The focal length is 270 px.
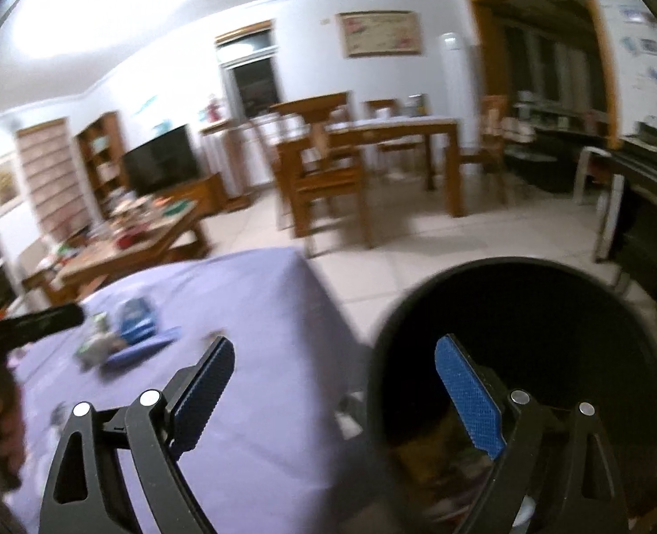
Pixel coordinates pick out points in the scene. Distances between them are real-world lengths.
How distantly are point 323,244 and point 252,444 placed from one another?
1.826m

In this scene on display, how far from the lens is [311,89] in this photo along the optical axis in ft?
9.461

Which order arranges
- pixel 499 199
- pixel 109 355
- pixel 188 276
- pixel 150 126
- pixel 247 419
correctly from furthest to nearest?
pixel 150 126
pixel 499 199
pixel 188 276
pixel 109 355
pixel 247 419

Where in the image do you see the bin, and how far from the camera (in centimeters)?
(551,328), 20.6 centimeters

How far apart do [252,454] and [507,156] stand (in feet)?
9.669

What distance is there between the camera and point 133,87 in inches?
97.60

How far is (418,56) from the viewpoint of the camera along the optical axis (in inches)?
100.23

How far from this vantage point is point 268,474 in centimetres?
11.8

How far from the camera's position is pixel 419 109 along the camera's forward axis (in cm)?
203.2

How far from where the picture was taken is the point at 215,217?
10.033ft

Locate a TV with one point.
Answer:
(162, 159)

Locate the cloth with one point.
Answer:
(264, 416)

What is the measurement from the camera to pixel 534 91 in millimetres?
2515

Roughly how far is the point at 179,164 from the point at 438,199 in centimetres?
300.0

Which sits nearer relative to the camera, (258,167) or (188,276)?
(188,276)

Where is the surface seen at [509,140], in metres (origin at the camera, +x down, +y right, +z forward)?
(-1.220, 1.718, 1.989)

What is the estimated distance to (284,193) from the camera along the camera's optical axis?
6.466 feet

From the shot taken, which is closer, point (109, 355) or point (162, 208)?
point (109, 355)

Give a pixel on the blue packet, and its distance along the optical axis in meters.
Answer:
(133,319), 0.269 meters

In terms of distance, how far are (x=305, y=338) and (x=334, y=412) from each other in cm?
7.3

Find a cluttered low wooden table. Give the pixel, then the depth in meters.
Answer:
(129, 249), 1.450 meters

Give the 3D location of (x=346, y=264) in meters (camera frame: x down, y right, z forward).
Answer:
(-0.015, 0.111, 1.669)
